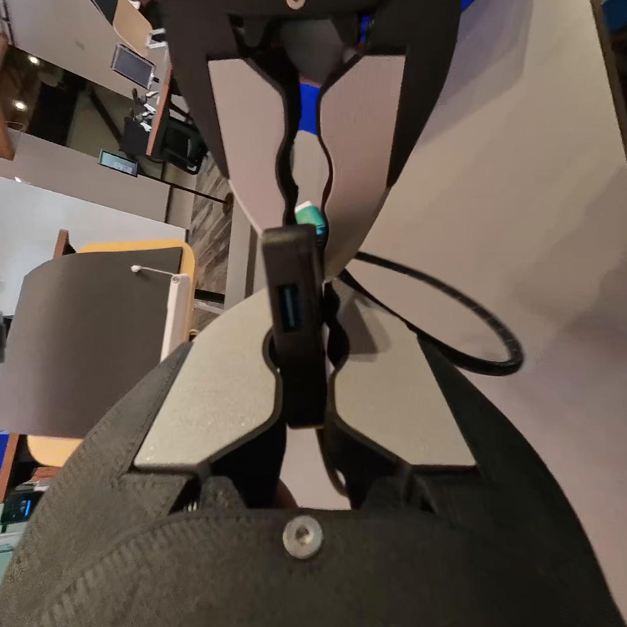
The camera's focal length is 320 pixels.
Query: Is the grey table at (526, 176) more in the foreground than the black switch at (296, 302)?
Result: No.
Query: Checking: how far is the black switch at (296, 302) from the surface at (540, 219), in inches?
Result: 9.4
Query: What distance is the surface at (183, 10) from the camera at, in inches?
Result: 4.0
Query: Does the surface at (358, 372) appear closer to the camera than the surface at (540, 219) in this picture?
Result: Yes.
Query: Please verify whether the lens is less than 60 in from the surface at (243, 241).
Result: Yes.
Query: For the surface at (286, 503) and the surface at (423, 526), which is farther from the camera?
Result: surface at (286, 503)
